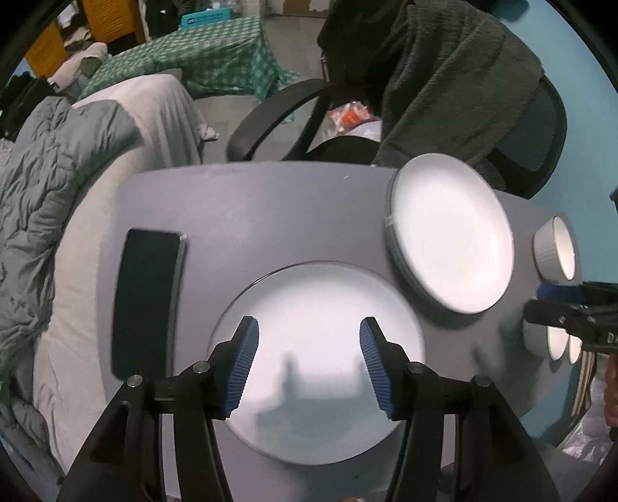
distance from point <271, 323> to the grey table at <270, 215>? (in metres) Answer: 0.097 meters
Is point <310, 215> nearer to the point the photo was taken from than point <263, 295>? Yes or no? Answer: no
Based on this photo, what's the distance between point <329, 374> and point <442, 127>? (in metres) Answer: 0.485 meters
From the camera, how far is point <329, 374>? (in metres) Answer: 0.184 meters
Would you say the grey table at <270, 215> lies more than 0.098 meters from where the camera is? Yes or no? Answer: yes
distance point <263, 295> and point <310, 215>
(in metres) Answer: 0.089 meters
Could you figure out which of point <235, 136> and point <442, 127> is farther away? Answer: point <442, 127>
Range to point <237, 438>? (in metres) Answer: 0.164 meters
